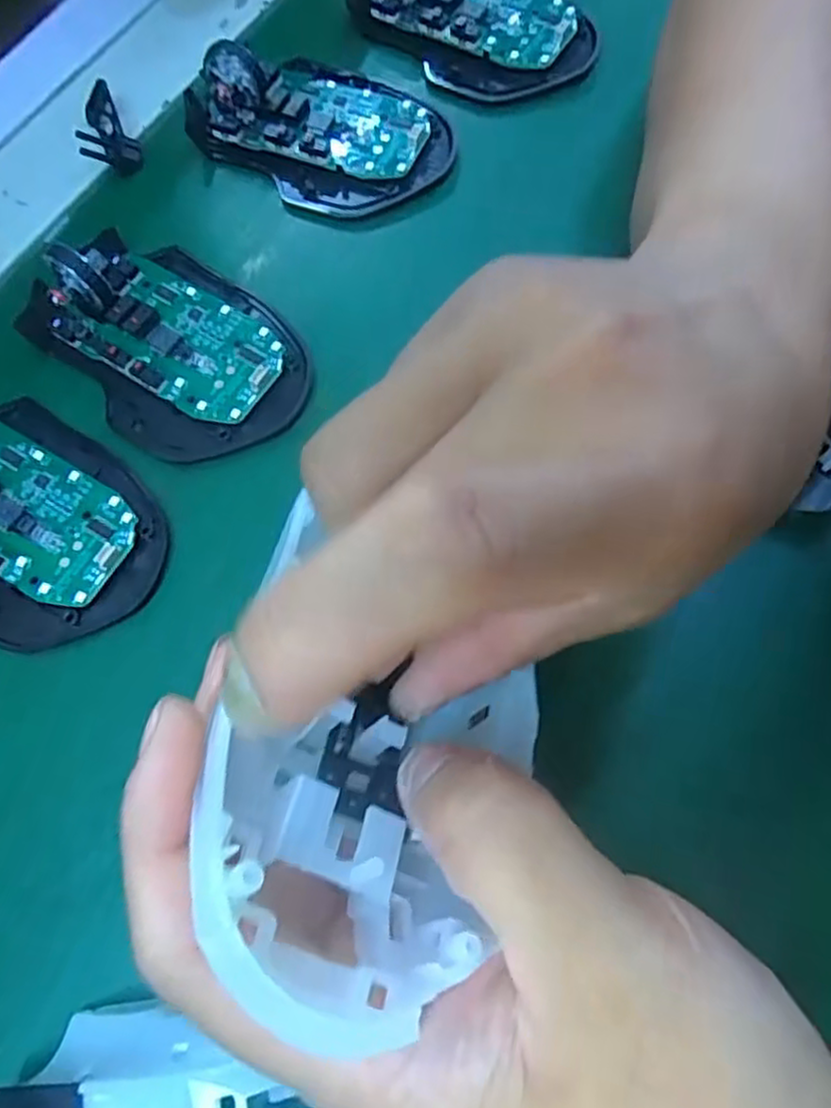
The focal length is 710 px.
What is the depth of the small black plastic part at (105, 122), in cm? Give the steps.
Endpoints: (93, 85), (139, 170)
True size ≈ 4.2 cm
Size in pixels = √((139 - 93)² + (170 - 85)²) = 97 px
Depth = focal length × true size / size in pixels = 710 × 4.2 / 97 = 30.7 cm
